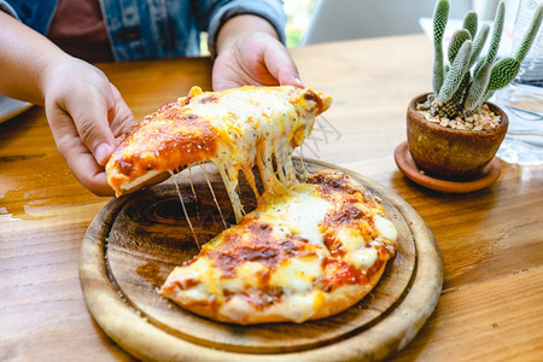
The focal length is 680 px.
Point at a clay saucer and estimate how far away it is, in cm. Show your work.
Location: (444, 184)
Edge pixels: (396, 163), (492, 182)
Size in the image = √((492 - 396)² + (182 - 163)²) = 98 px
Physical size ≈ 9.9 cm
Depth = focal length × physical size / size in the image = 680 × 9.9 / 98 = 68.7 cm
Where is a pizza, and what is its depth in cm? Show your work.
Location: (287, 219)
Edge pixels: (164, 105), (352, 303)
Size in the image = √((352 - 164)² + (303 - 105)²) = 273 px
Physical size ≈ 22.7 cm
Depth = focal length × physical size / size in the image = 680 × 22.7 / 273 = 56.5 cm
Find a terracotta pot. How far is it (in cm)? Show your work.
Location: (451, 145)
Edge pixels: (408, 139), (496, 151)
Size in the image = √((496 - 408)² + (151 - 139)²) = 89 px
Physical size ≈ 8.5 cm
Depth = focal length × physical size / size in the image = 680 × 8.5 / 89 = 64.9 cm
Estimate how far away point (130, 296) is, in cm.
52.6
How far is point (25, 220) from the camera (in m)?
0.629
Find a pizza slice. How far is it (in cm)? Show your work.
Location: (291, 256)
Edge pixels: (173, 299), (387, 217)
Size in the image = √((387 - 173)² + (299 - 217)²) = 229 px
Physical size ≈ 18.3 cm
Depth = focal length × physical size / size in the image = 680 × 18.3 / 229 = 54.3 cm
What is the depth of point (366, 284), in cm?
53.2
